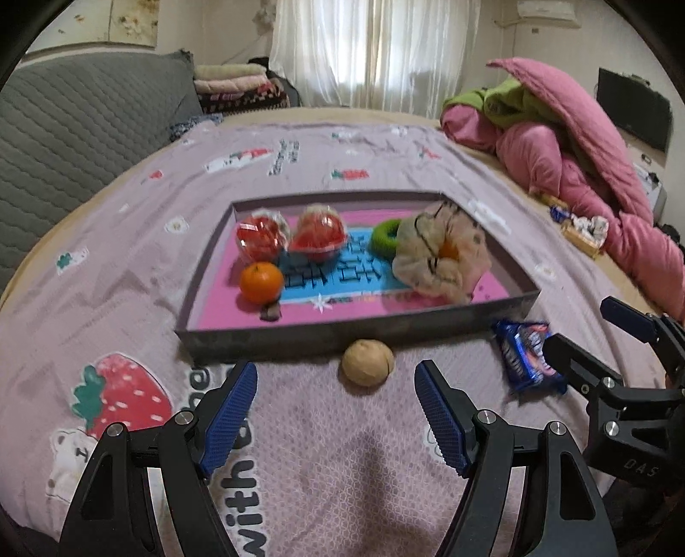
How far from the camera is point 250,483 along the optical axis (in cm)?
12.2

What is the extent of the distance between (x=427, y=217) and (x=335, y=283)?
10.4 cm

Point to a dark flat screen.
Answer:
(633,109)

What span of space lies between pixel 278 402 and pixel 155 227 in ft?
1.046

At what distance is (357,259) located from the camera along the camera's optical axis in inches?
10.49

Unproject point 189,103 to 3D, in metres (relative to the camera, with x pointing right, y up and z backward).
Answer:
(-0.909, 1.157, -1.109)

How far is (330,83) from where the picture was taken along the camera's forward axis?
6.586 ft

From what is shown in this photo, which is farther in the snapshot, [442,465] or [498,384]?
[498,384]

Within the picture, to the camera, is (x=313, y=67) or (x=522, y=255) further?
(x=313, y=67)

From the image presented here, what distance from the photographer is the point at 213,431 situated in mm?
67

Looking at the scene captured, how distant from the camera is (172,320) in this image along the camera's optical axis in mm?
206

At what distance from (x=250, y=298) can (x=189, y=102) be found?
66.87 inches

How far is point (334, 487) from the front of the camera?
0.124 meters

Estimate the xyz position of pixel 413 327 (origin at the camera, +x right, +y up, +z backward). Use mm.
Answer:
(54, -25, -183)

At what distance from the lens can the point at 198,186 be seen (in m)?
0.408

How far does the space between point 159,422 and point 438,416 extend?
17.4 centimetres

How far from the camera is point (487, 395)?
0.163m

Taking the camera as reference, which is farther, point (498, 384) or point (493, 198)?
point (493, 198)
